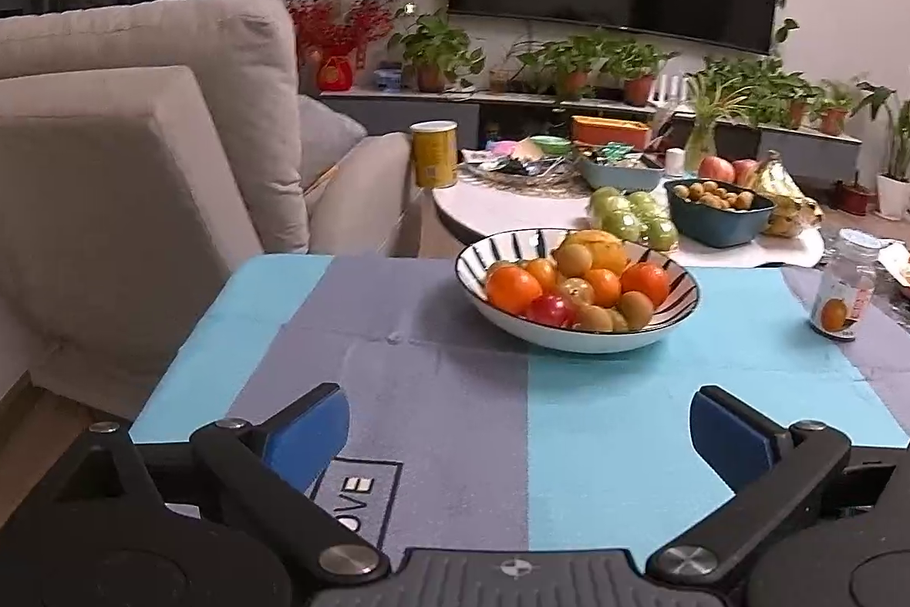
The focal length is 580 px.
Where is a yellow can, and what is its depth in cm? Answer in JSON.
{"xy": [436, 135], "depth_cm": 106.4}
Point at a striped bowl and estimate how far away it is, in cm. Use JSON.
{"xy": [556, 337], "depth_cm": 35.3}
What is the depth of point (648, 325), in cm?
41.3
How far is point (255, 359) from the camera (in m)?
0.337
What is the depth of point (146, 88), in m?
0.422
